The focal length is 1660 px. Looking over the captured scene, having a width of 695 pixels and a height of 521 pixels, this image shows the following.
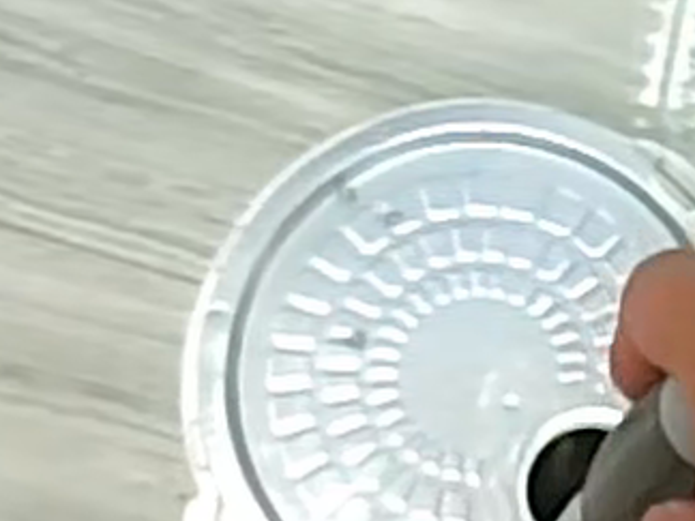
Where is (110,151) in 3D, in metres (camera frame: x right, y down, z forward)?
(-0.114, -0.053, 0.814)

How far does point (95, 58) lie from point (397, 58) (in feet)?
0.491

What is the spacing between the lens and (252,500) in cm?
56.7

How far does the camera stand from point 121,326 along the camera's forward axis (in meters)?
0.792

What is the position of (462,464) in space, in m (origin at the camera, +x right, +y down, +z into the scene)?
(0.039, 0.069, 0.567)

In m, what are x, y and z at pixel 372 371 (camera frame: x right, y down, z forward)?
(0.009, 0.039, 0.579)

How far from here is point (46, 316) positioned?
79.4 cm

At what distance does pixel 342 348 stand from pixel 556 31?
0.281 metres

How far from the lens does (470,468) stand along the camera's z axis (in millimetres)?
567

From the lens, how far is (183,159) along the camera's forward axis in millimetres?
813

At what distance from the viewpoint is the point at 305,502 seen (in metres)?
0.566

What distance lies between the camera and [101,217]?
80.4cm

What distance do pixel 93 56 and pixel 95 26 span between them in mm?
16

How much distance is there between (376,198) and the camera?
1.956ft

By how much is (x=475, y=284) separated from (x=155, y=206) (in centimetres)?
26.2

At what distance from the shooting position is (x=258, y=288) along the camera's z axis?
58.5 cm
